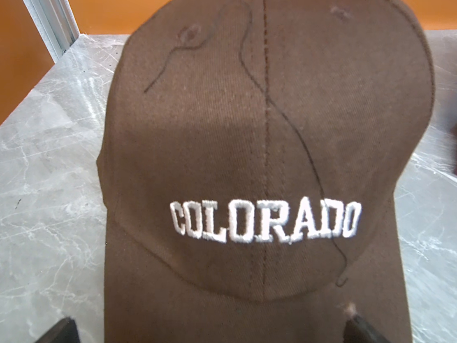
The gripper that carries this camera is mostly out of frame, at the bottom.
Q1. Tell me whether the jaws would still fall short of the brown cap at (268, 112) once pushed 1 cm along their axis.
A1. Yes.

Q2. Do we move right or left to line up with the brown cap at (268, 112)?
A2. right

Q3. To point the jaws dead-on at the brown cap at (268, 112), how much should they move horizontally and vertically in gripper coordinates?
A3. Right by 1.8 cm, then up by 6.5 cm.

